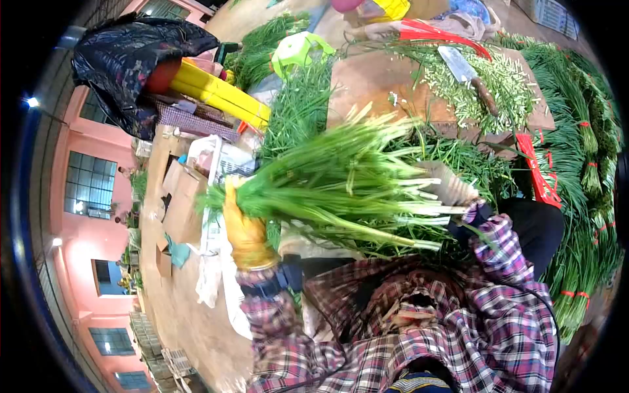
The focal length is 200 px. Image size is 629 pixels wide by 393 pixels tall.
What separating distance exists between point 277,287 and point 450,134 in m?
0.572

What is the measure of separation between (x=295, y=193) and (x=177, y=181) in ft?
3.171

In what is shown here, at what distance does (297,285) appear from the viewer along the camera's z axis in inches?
12.53

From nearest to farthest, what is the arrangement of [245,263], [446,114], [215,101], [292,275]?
1. [245,263]
2. [292,275]
3. [446,114]
4. [215,101]

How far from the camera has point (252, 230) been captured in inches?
10.59

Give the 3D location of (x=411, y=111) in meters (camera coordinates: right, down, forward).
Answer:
(0.237, -0.237, 0.475)

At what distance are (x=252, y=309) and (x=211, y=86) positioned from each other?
37.23 inches

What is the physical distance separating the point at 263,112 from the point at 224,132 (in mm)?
307

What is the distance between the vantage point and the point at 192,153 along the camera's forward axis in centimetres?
107.7

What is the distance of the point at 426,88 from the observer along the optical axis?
464mm

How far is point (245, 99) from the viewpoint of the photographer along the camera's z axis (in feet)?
2.973

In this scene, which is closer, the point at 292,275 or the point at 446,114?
the point at 292,275

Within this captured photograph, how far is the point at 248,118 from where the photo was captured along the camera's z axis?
102.7 cm

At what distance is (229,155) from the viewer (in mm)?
985

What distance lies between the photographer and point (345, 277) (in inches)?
16.59

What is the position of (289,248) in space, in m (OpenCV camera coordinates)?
(-0.079, 0.113, 0.446)

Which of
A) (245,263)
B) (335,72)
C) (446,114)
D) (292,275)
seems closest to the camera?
(245,263)

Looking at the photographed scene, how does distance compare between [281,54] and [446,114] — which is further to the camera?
[281,54]

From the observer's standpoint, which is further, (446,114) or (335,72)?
(335,72)

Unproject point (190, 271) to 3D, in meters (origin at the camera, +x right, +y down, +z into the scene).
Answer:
(-1.289, 0.700, 1.540)

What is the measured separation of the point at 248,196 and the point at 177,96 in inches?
32.23

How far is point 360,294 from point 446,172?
11.53 inches

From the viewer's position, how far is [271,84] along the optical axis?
130.8 cm
